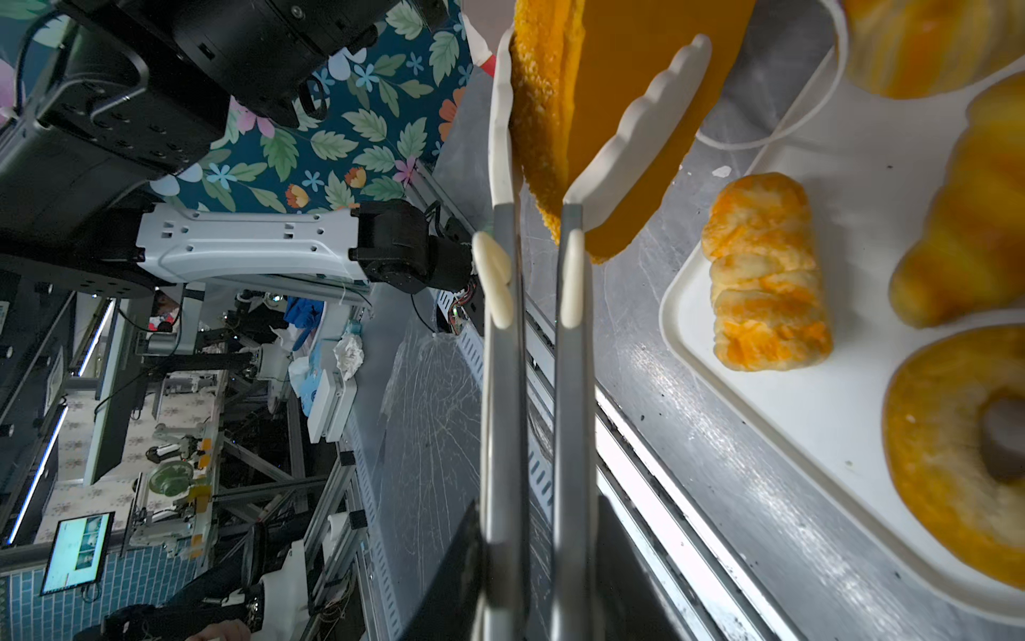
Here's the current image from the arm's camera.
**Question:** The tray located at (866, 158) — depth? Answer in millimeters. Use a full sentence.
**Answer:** The camera sees the tray located at (866, 158) at a depth of 211 mm.

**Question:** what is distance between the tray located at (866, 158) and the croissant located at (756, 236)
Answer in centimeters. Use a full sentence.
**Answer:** The croissant located at (756, 236) lies at a distance from the tray located at (866, 158) of about 8.1 cm.

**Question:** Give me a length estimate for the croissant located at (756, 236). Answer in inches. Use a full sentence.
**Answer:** Measured end to end, the croissant located at (756, 236) is approximately 4.2 in.

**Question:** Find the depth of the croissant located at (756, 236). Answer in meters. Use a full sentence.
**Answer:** Along the camera's viewing axis, the croissant located at (756, 236) is 0.207 m out.

